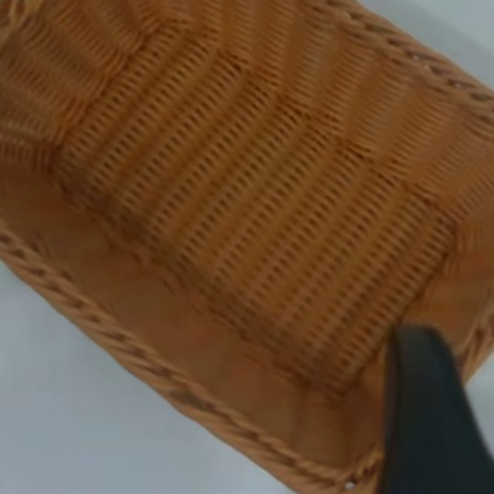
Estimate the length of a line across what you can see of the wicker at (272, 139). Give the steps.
Actual size ≈ 20.5 cm
Edges: (106, 348), (373, 14)
Size in the image = √((373 - 106)² + (348 - 14)²) = 428 px
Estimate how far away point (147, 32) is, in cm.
48.9
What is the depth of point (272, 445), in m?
0.343
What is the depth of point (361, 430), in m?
0.374
